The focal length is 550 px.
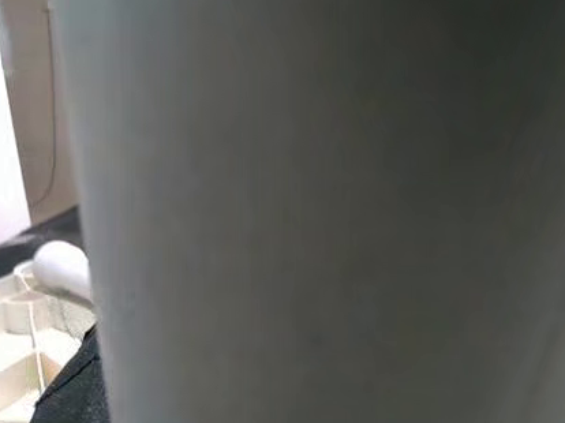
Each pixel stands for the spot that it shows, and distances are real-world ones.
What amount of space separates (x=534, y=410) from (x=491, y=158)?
0.027m

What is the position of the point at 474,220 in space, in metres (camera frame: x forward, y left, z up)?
(0.047, -0.015, -0.001)

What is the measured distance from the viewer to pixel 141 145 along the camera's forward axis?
1.89 inches

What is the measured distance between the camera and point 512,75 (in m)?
0.044

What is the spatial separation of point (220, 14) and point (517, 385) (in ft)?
0.140

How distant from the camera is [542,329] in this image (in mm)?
52

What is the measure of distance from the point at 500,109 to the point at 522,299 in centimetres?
1.7

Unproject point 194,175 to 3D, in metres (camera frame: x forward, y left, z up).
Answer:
(0.048, 0.008, 0.003)

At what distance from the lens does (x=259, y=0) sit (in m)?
0.042

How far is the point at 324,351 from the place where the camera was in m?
0.051

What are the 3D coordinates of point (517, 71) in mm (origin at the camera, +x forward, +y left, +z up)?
(44, -18, 11)

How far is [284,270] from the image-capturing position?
4.9 cm

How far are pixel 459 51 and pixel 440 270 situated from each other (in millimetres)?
18

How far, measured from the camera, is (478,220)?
0.047 metres

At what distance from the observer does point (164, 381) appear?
56 mm

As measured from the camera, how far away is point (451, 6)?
4.2 centimetres
